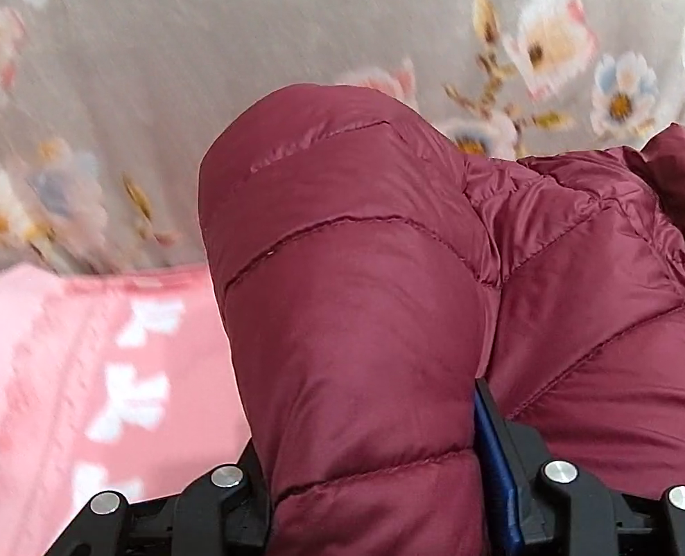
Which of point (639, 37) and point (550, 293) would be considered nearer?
point (550, 293)

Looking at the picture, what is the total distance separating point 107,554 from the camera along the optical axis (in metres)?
0.05

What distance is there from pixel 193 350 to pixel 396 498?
1.570ft

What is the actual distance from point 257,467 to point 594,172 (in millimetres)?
201

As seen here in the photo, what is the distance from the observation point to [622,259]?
5.08 inches

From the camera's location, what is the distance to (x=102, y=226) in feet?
1.81

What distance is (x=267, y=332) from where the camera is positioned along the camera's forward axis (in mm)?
94

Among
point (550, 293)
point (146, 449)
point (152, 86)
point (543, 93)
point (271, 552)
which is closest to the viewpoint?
point (271, 552)

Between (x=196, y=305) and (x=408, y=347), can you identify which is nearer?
(x=408, y=347)

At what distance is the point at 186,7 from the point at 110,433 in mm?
478

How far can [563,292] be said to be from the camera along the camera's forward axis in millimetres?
128

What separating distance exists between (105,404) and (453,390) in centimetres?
47.1

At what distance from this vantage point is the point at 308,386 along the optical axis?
81mm

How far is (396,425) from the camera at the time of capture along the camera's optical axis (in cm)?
7.9

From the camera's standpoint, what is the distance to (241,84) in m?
0.46

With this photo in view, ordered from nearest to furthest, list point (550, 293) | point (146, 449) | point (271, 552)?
point (271, 552) < point (550, 293) < point (146, 449)

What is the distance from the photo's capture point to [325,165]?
0.441 ft

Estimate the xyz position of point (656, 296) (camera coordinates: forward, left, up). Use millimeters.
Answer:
(118, -108, -6)

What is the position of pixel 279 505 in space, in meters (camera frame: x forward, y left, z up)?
(0.071, 0.013, -0.042)

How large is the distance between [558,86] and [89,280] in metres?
0.78

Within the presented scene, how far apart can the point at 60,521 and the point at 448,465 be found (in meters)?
0.41

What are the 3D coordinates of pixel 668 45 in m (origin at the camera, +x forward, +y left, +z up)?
(0.497, -0.550, 0.414)

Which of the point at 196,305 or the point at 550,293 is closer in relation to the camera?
the point at 550,293
